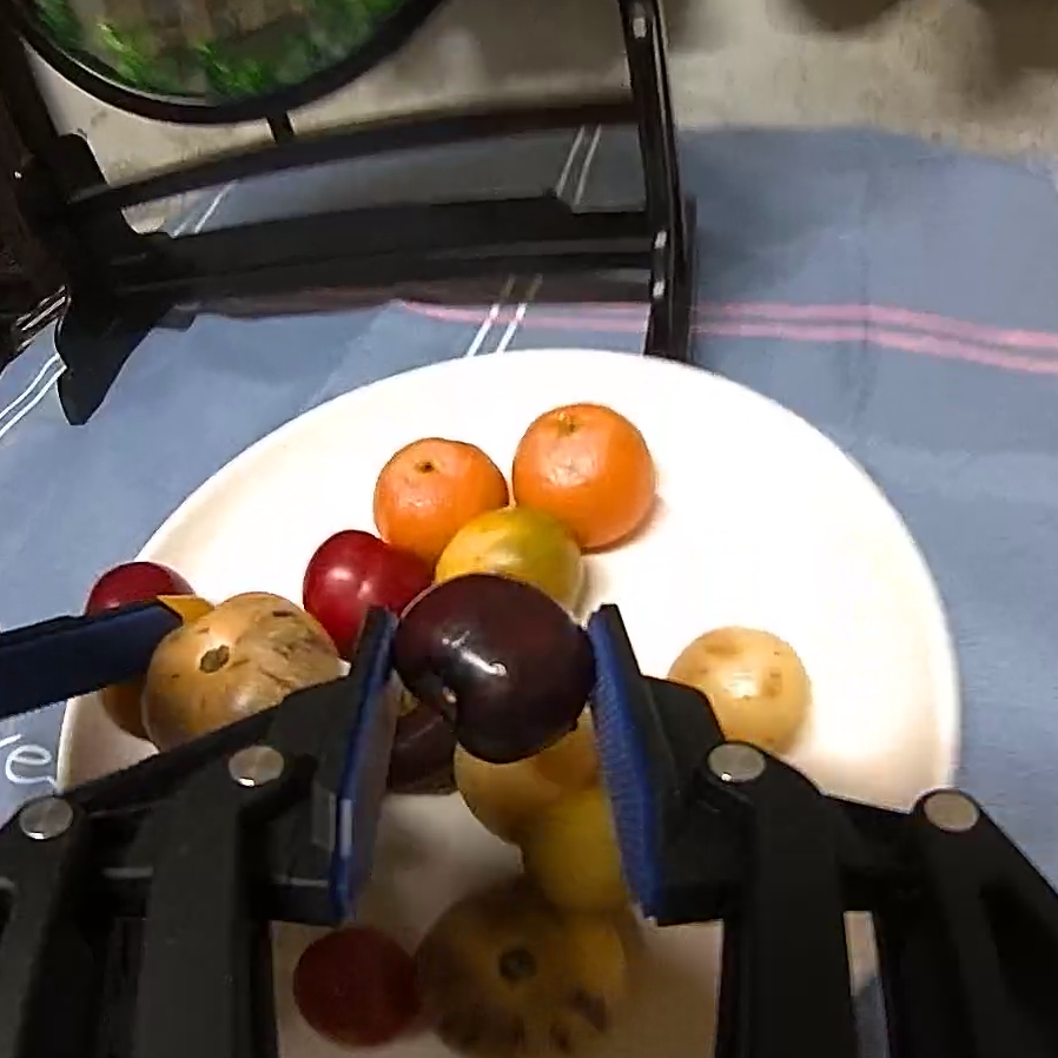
Q1. Tell me the width of the dark plum in the real world. Roughly is fine. Reply in plain English.
A1. Best guess: 0.03 m.

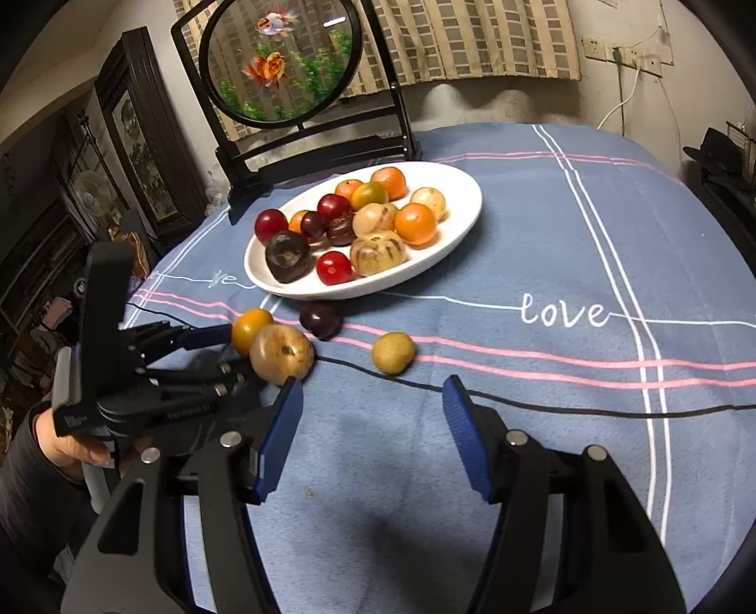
Q2. Tell me the width of the small yellow-green fruit at [393, 353] in the real world. Roughly is fine. Reply in plain English.
A2. Best guess: 0.03 m.

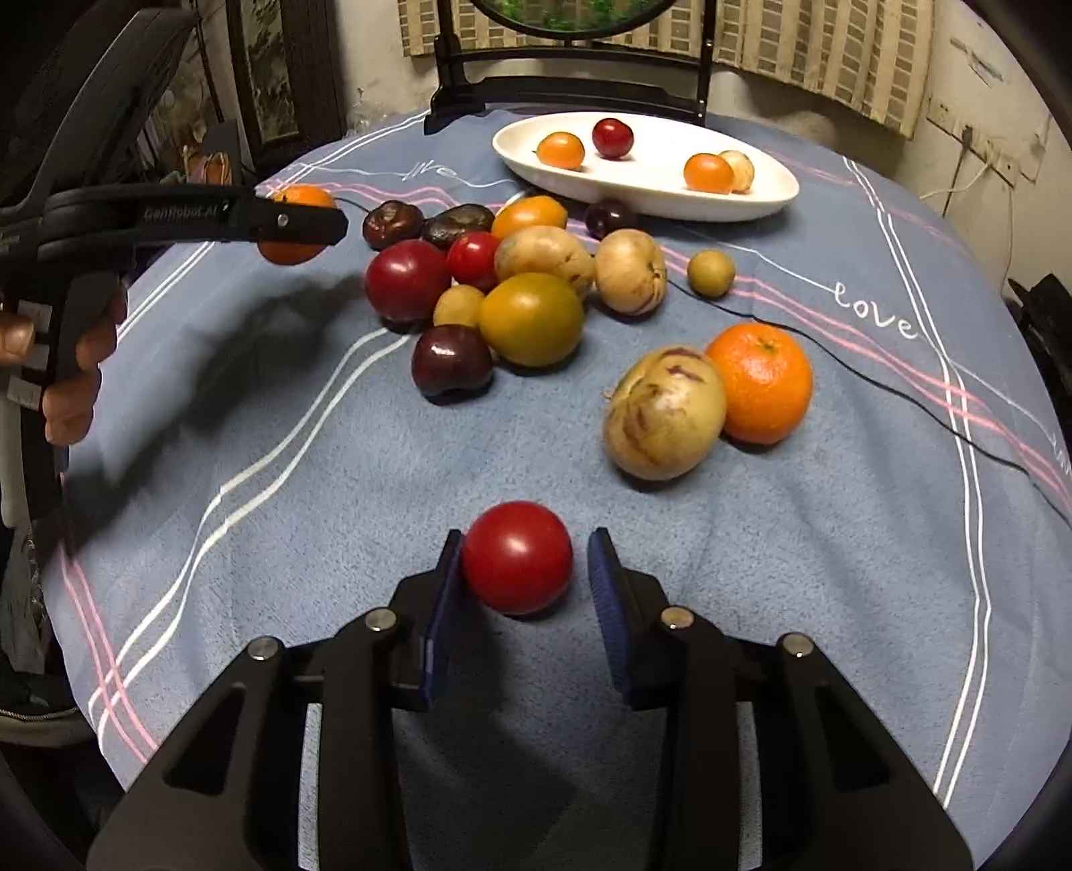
Q3. Tell me the width of the red tomato in the real world. Roughly is fine. Reply in plain English.
A3. Best guess: 0.03 m.

